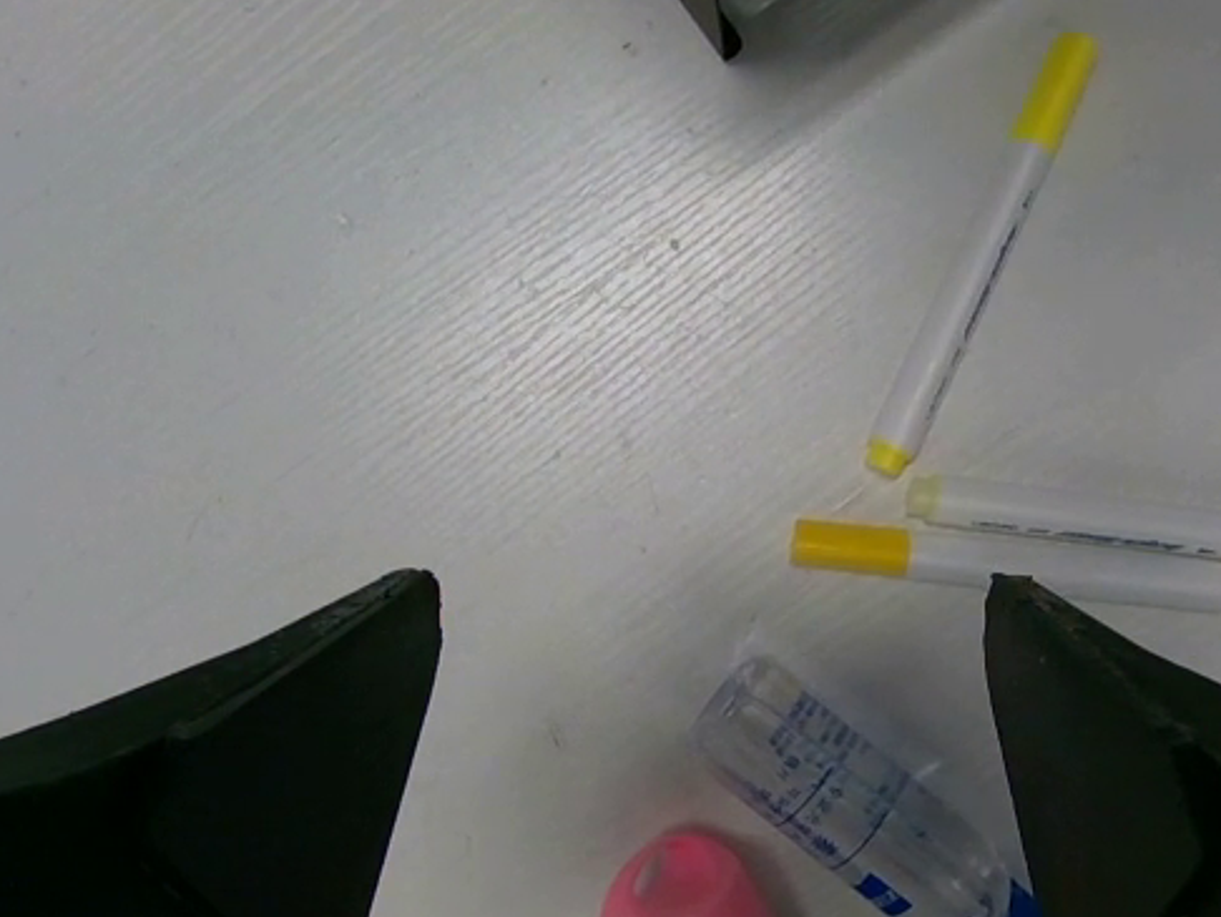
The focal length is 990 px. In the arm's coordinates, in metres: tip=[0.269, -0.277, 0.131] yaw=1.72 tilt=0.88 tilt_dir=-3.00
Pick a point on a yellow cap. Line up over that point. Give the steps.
Yellow cap: at (1066, 74)
Where the gripper would land: (725, 542)
Offset right in the image ~ 0.089 m
Offset up in the image ~ 0.122 m
Image right, in the arm's axes = (cos(yaw), sin(yaw)) = (cos(1.72), sin(1.72)) = (-0.149, 0.989)
Image up, in the arm's axes = (-sin(yaw), cos(yaw)) = (-0.989, -0.149)
Move = offset right * image right + offset up * image up = 0.089 * (-0.149, 0.989) + 0.122 * (-0.989, -0.149) = (-0.134, 0.070) m
Goal = tip + move = (0.269, -0.277) + (-0.134, 0.070) = (0.135, -0.207) m
Length of the move = sqrt((-0.134)**2 + 0.070**2) = 0.151 m
Lined up to begin with (within 0.02 m)? 0.151 >= 0.02, so no
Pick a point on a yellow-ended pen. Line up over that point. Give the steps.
Yellow-ended pen: at (943, 337)
Where the gripper would land: (725, 542)
Offset right in the image ~ 0.058 m
Offset up in the image ~ 0.055 m
Image right, in the arm's axes = (cos(yaw), sin(yaw)) = (cos(1.72), sin(1.72)) = (-0.149, 0.989)
Image up, in the arm's axes = (-sin(yaw), cos(yaw)) = (-0.989, -0.149)
Move = offset right * image right + offset up * image up = 0.058 * (-0.149, 0.989) + 0.055 * (-0.989, -0.149) = (-0.063, 0.049) m
Goal = tip + move = (0.269, -0.277) + (-0.063, 0.049) = (0.206, -0.228) m
Length of the move = sqrt((-0.063)**2 + 0.049**2) = 0.080 m
Lined up to begin with (within 0.02 m)? 0.080 >= 0.02, so no
